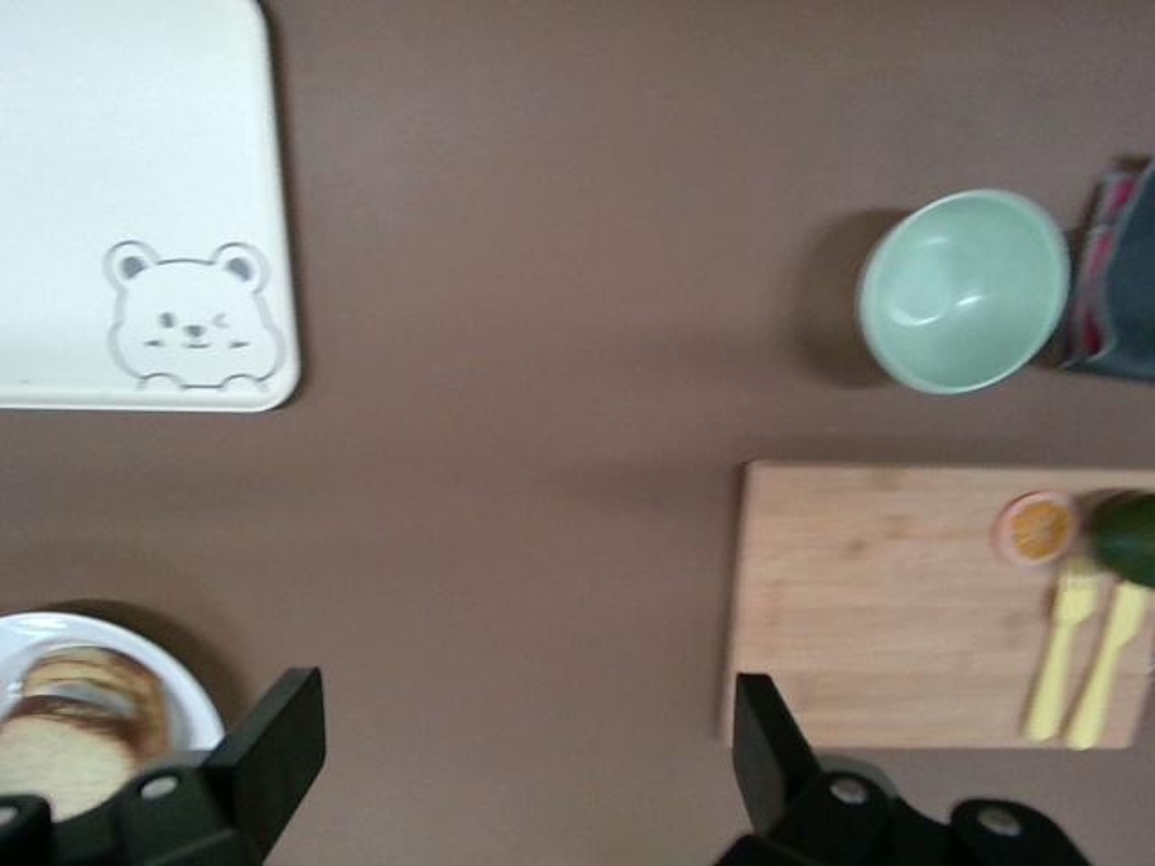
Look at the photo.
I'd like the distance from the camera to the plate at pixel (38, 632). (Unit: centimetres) 51
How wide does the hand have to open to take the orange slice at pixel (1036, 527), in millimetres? 60
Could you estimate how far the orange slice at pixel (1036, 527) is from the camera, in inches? 20
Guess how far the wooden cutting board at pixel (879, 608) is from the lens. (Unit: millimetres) 525
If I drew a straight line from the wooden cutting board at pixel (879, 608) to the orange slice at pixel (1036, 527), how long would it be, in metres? 0.13
